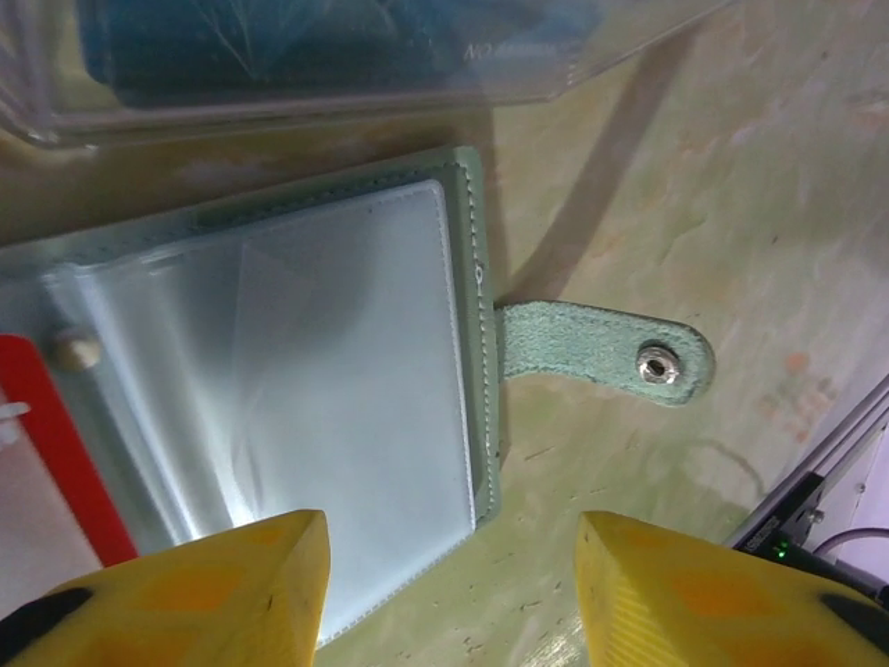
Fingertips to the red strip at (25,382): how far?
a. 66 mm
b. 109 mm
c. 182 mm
a
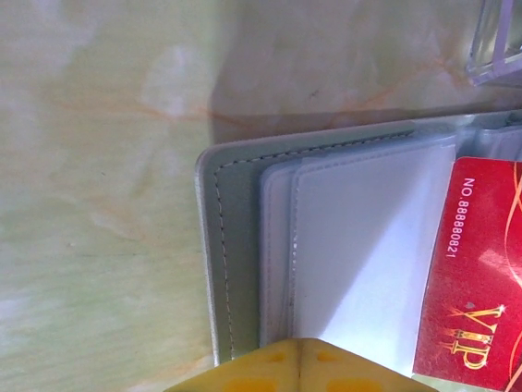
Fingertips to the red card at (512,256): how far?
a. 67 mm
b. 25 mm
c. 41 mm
a
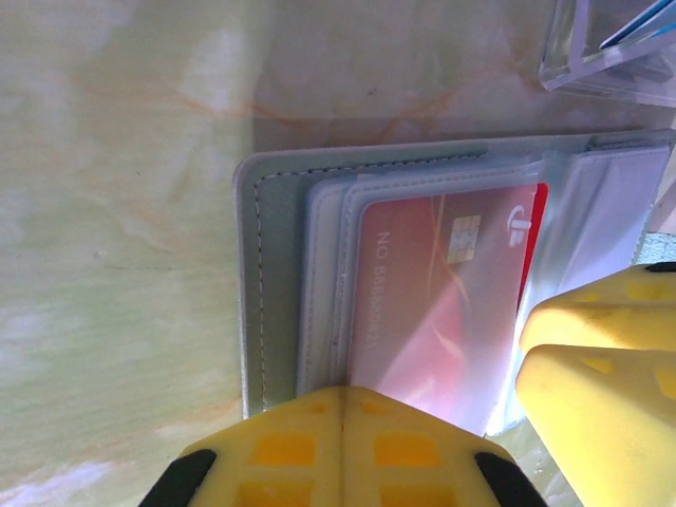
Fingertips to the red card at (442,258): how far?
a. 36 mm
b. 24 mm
a
